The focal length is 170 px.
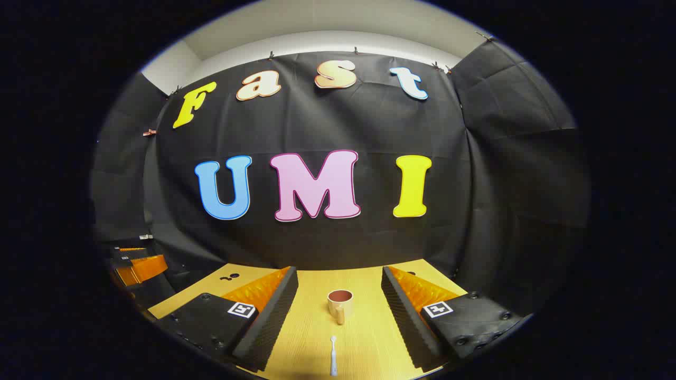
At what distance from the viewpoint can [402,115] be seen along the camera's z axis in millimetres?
661

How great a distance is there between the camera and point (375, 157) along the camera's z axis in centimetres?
67.5

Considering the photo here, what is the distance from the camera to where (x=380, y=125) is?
0.658 meters

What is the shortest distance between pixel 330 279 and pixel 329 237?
226 millimetres

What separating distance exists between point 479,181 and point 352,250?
2.576 feet

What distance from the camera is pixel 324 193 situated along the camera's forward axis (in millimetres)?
673

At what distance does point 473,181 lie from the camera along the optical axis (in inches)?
27.53

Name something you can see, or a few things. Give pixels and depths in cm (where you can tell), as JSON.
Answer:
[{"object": "upright beige cup", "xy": [339, 303], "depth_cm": 37.0}, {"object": "white toothbrush", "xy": [333, 355]}, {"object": "desktop", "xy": [364, 343]}]

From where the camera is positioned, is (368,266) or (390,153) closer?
(390,153)

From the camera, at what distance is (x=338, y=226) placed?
0.705 metres

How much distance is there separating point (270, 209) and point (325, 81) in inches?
27.66

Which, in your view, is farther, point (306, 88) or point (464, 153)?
point (464, 153)

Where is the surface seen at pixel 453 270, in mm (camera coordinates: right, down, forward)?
(740, 549, 797)

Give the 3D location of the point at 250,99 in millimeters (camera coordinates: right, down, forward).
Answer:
(-401, -496, 588)

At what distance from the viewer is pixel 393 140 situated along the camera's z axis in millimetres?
670

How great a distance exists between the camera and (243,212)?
0.654 m

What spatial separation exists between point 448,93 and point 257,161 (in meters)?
1.100
